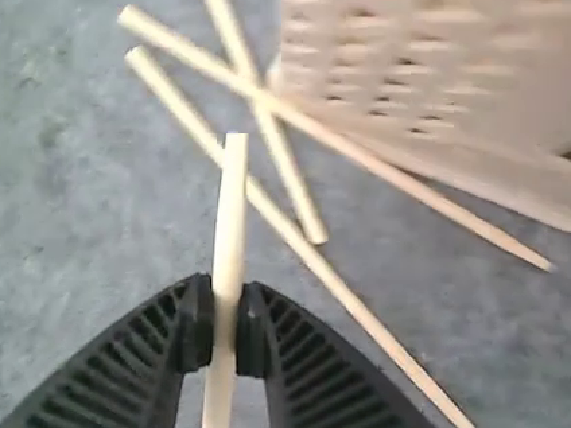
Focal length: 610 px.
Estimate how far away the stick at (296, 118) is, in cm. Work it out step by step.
Physical size: about 19.6 cm
Endpoints: (121, 12), (547, 271)
Size in pixels = sqrt((547 - 121)^2 + (271 - 12)^2) = 499 px
Depth = focal length * physical size / size in pixels = 610 * 19.6 / 499 = 24.0 cm
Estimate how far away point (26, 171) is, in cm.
23.8
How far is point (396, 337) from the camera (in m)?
0.23
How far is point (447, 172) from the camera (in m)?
0.23
